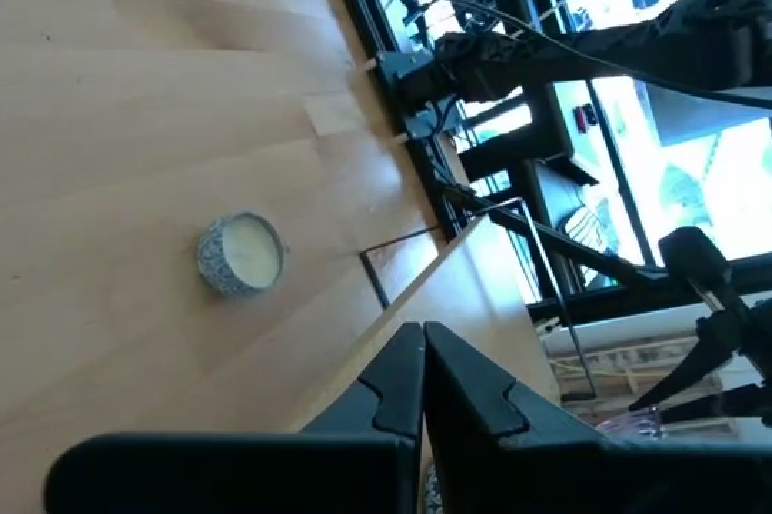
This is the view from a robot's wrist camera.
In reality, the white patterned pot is 0.066 m wide.
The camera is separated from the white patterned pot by 0.331 m.
